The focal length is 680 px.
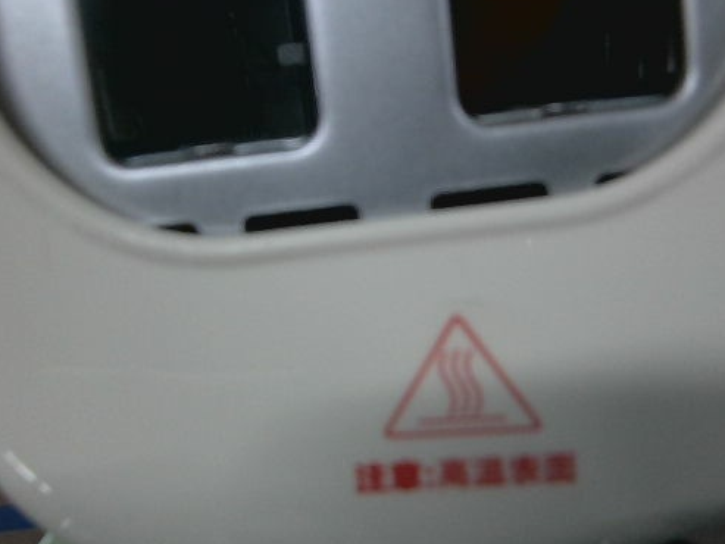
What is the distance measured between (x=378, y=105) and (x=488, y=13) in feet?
0.058

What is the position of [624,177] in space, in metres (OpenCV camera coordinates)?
(0.030, -0.011, 0.077)

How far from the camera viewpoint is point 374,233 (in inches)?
3.04

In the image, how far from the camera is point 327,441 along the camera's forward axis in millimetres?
81

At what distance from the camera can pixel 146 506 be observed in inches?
3.35

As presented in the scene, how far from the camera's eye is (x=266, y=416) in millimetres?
81

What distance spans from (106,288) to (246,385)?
0.064ft

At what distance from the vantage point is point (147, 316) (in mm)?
80

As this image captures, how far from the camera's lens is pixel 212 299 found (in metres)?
0.079

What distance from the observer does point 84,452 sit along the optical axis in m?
0.084

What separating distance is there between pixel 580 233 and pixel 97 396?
5.9cm

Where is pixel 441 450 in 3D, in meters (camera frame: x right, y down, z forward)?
(0.009, 0.021, 0.080)

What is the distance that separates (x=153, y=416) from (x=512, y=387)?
0.042m

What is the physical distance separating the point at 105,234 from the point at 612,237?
0.057 metres

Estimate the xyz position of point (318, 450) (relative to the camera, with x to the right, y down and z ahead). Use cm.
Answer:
(-0.5, 2.1, 8.2)

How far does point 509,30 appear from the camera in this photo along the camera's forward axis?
81 mm

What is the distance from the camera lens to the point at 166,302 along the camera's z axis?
8.0cm
